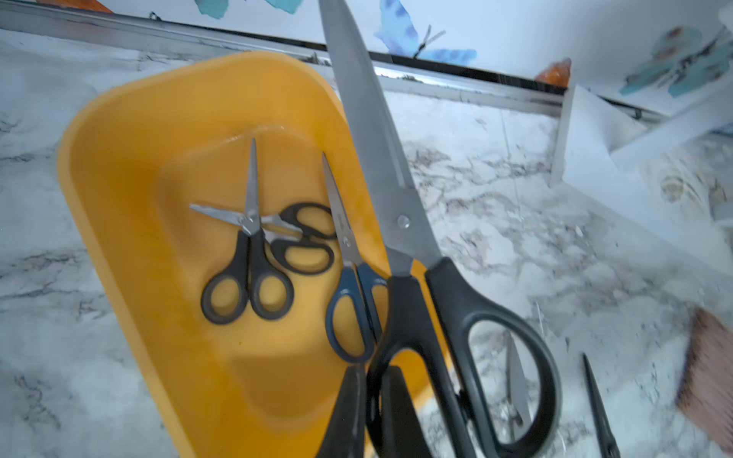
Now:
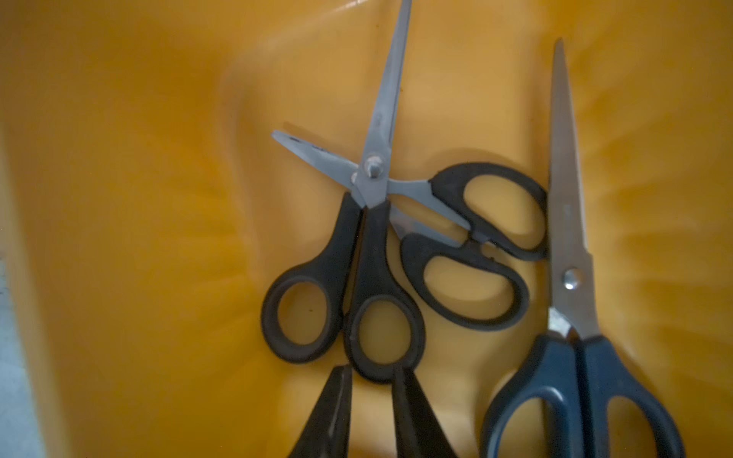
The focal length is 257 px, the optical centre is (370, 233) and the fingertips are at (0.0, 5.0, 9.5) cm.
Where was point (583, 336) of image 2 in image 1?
[357, 264]
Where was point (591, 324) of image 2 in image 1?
[359, 259]
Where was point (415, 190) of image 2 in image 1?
[273, 219]
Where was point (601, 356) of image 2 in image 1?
[364, 270]
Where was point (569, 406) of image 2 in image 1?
[356, 296]
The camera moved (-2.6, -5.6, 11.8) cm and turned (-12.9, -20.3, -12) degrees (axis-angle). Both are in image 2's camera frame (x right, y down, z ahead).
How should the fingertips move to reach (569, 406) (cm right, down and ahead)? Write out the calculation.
In image 1: (356, 296)
Lens distortion: small
Corrected for the turn = (356, 296) rotated by (12.9, 20.3, 12) degrees = (441, 243)
Parallax in y = 243 - 406 = -163 px
Pixels from centre = 243 - 233 = 10 px
Depth = (focal length × move down - pixels from centre × move ahead) / parallax = (257 × (-5.6) - 10 × 11.8) / (-163) = (-1439.2 - 118) / (-163) = -1557.2 / (-163) = 9.6 cm
Right of the camera ≈ 7.4 cm
Down from the camera ≈ 6.0 cm
Offset = (right, down, depth) - fingertips = (7.4, 6.0, 9.6) - (0.0, 5.0, 9.5) = (7.4, 1.0, 0.1) cm
Between the fingers? no
